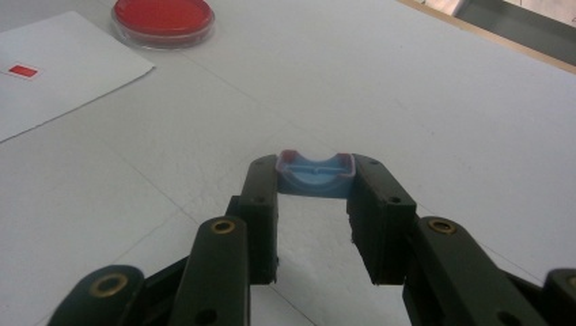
Distance from camera: which is greater, the blue cap seen at 315,175 or the spot at 565,132? Answer in a sentence. Checking the blue cap seen at 315,175 against the spot at 565,132, the farther from the camera turns out to be the spot at 565,132.
How far is the blue cap seen at 315,175 located from the spot at 337,277, in inches? Answer in a sentence. The blue cap seen at 315,175 and the spot at 337,277 are 2.9 inches apart.
Find the depth of the spot at 447,189. I need it in inches. Answer in a sentence. In this image, the depth of the spot at 447,189 is roughly 7.3 inches.
Distance of the spot at 337,277 from the lens, in inches? Answer in a sentence. The camera depth at the spot at 337,277 is 5.4 inches.
What is the distance between the camera and the spot at 511,34, in inches? Answer in a sentence. The distance between the camera and the spot at 511,34 comes out to 54.0 inches.
Calculate the distance from the spot at 55,231 to the spot at 565,132. I need it in inches. Answer in a sentence. The spot at 55,231 and the spot at 565,132 sit about 14.4 inches from each other.
Is the spot at 466,242 less than 6 inches from the camera? yes
